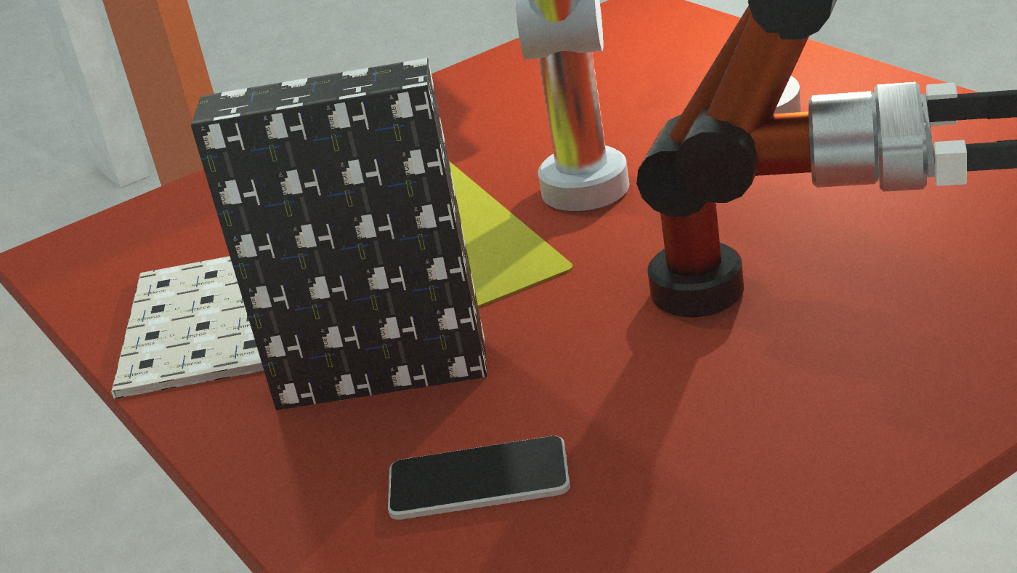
Operator: Could you estimate how far the box at [344, 233] is from the camera?
Robot: ~1.21 m.
Operator: For this image, determine the depth of the phone at [478, 478].
Robot: ~1.16 m.
Operator: What's the length of the vector from the phone at [478, 478] to the book at [186, 330]?
Robot: ~0.41 m.
Operator: Work out how far the book at [186, 330] is from the camera's viewpoint.
Robot: ~1.43 m.
Operator: Depth to point [104, 398], please.
Robot: ~1.40 m.
Operator: Tell me which of point [637, 391] and point [38, 54] sits nearer to the lens.
Robot: Point [637, 391].
Operator: What distance is point [376, 390] from the camera at?
Robot: ~1.29 m.
